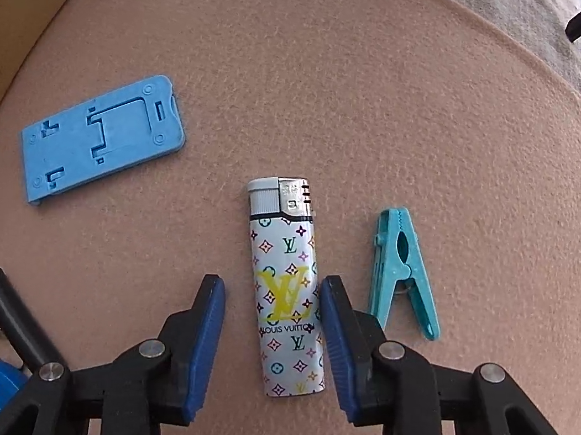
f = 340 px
Sweeping the patterned lighter at pixel x=283, y=244 away from the small turquoise plastic clothespin at pixel x=396, y=259 means moving it which way in the image, right or left? -> left
Would you be wrong to say the small turquoise plastic clothespin at pixel x=396, y=259 is in neither the centre nor the left of the picture? -> no
